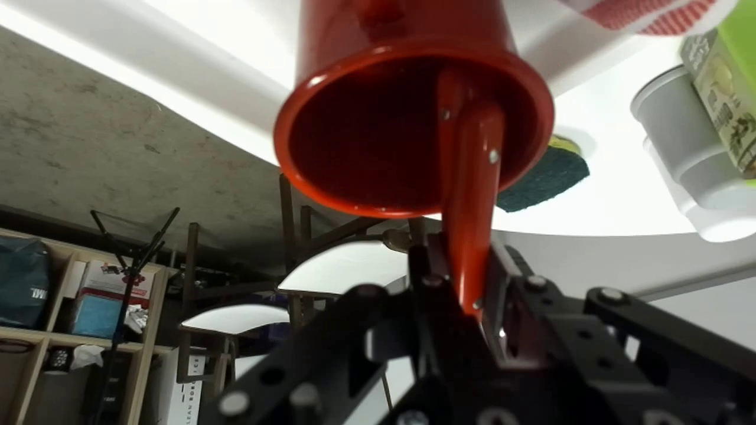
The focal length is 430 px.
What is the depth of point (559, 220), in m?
0.374
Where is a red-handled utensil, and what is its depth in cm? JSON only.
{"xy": [475, 206], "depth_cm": 13.3}
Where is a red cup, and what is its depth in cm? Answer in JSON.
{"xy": [331, 195], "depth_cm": 16.5}
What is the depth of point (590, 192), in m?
0.335
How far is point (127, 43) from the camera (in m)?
0.187
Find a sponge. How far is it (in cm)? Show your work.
Location: (543, 180)
Opposite edges: (519, 211), (579, 145)
Apparent size = sqrt((579 - 519)^2 + (211 - 145)^2) = 89 px
Actual size: about 5.9 cm
Depth = focal length * actual size / apparent size = 430 * 5.9 / 89 = 28.5 cm
